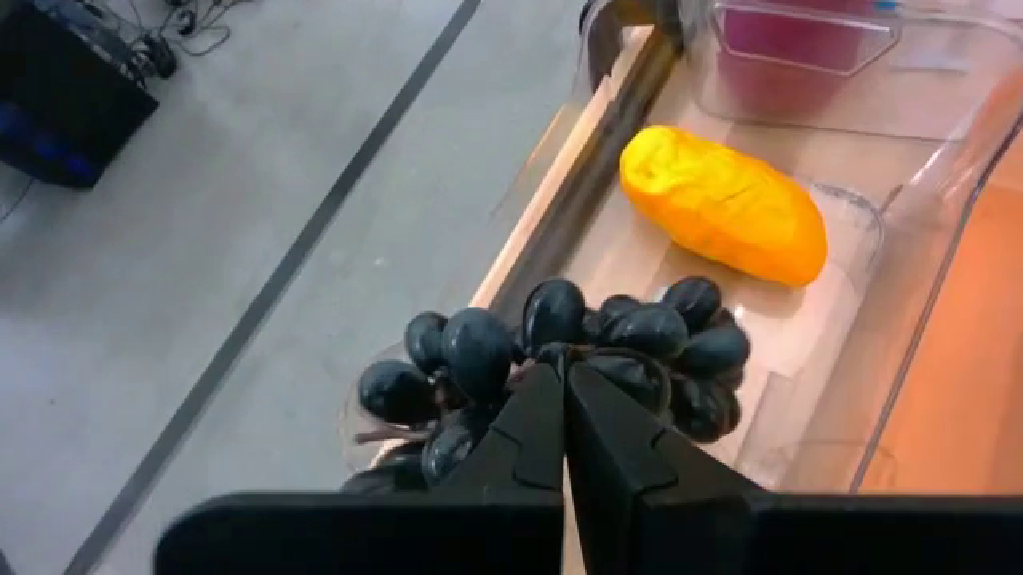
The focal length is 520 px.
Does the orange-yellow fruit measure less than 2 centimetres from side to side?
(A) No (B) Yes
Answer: (A) No
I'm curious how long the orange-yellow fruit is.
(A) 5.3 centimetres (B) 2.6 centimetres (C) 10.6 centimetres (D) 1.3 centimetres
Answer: (C) 10.6 centimetres
